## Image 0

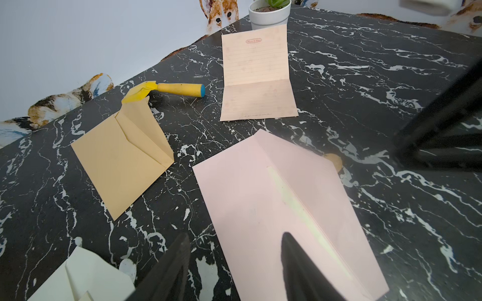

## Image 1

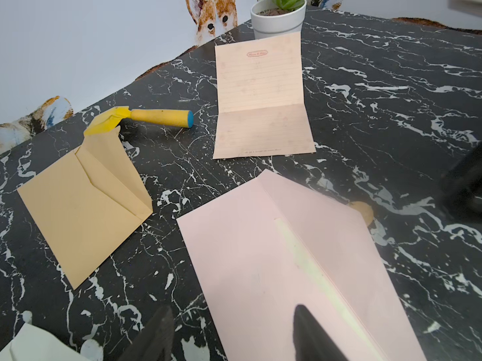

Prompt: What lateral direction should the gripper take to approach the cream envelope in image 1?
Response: left

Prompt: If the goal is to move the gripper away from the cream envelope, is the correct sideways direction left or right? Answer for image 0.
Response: right

